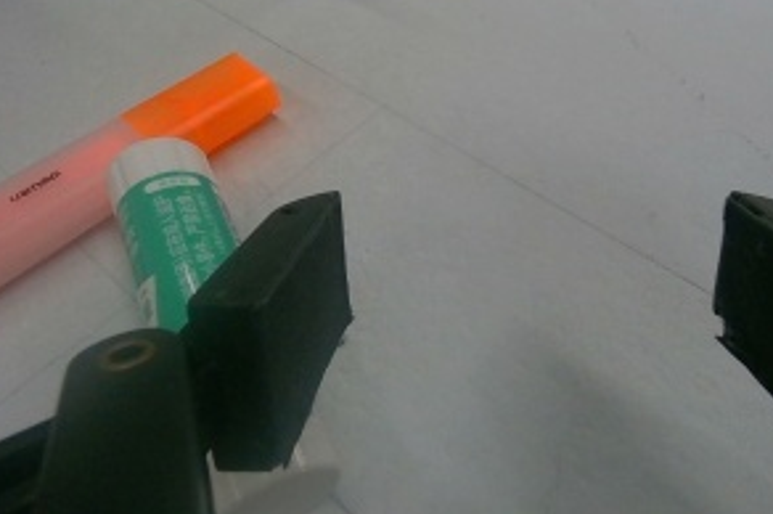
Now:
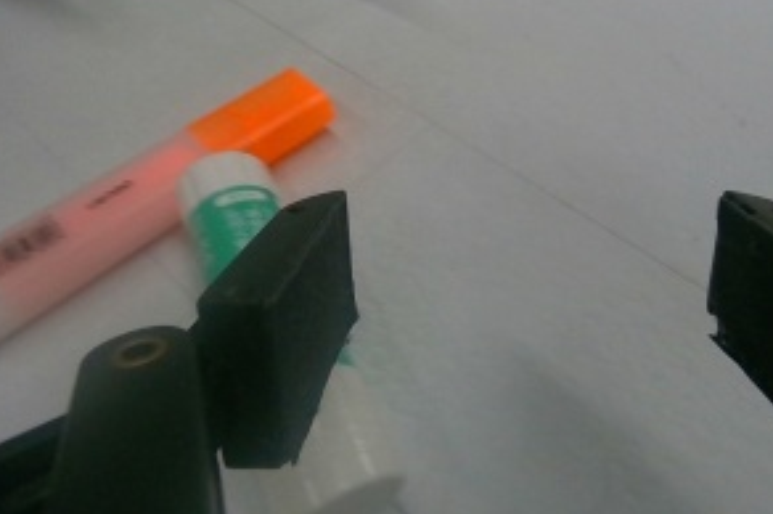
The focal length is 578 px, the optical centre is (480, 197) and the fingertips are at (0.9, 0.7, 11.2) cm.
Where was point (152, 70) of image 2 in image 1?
[91, 60]
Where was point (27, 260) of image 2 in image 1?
out of view
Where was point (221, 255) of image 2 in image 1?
[149, 243]
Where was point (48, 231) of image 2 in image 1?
out of view
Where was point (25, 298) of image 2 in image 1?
out of view
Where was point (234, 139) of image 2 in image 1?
[170, 125]
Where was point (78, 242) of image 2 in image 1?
[0, 237]
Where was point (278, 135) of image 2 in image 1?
[219, 121]
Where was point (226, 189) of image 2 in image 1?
[157, 175]
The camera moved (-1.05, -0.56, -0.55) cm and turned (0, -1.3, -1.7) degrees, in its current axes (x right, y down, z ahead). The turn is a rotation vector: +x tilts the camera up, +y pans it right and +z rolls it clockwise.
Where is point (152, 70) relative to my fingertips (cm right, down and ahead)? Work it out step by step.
In image 1: (91, 60)
Lens distortion: small
With the camera's turn undone = (91, 60) rotated by (0, 1.3, 1.7) degrees = (114, 51)
Shift in x = 114 - 152 = -38 px
Pixels from centre = 114 - 480 = -366 px
Depth = (focal length · move right - pixels from centre · move ahead) / shift = (578 · (-1.05) - (-366) · (-0.55)) / (-38) = (-606.9 - 201.3) / (-38) = -808.2 / (-38) = 21.3 cm
Right of the camera ≈ -12.2 cm
Down from the camera ≈ -4.8 cm
From the fingertips = (right, down, depth) - fingertips = (-12.2, -4.8, 21.3) - (0.9, 0.7, 11.2) = (-13.1, -5.5, 10.1) cm
Would closing now pinch that exact spot? no
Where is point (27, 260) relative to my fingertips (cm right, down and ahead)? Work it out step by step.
In image 1: out of view, so can't triangulate
Estimated depth ≈ 14.4 cm
Right of the camera = (x - centre x) · depth / focal length = (27 - 480) · 14.4 / 578 = -11.3 cm
Down from the camera = (y - centre y) · depth / focal length = (260 - 197) · 14.4 / 578 = 1.6 cm
From the fingertips = (right, down, depth) - fingertips = (-11.3, 1.6, 14.4) - (0.9, 0.7, 11.2) = (-12.2, 0.9, 3.2) cm
Would closing now pinch that exact spot? no
